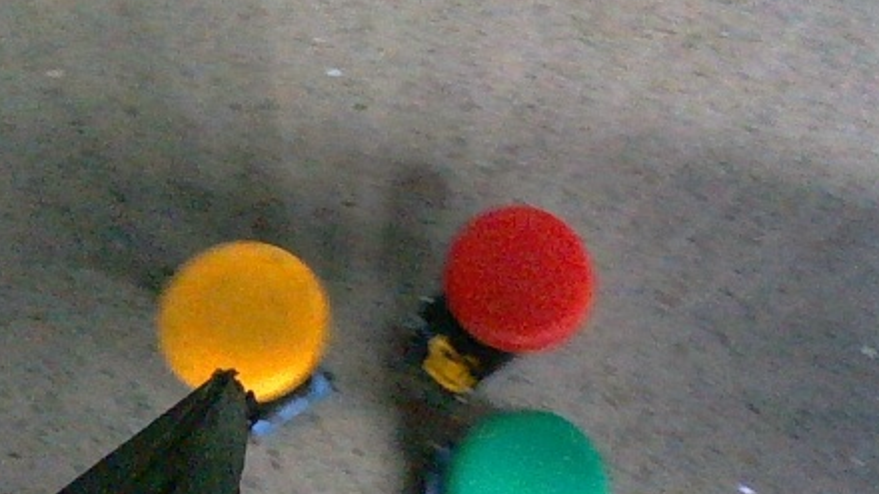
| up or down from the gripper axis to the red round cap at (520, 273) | Down |
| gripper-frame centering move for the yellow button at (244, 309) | Left by 6.4 cm, down by 3.4 cm |
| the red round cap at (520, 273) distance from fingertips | 8.8 cm |
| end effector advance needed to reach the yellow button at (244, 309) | 6.8 cm |
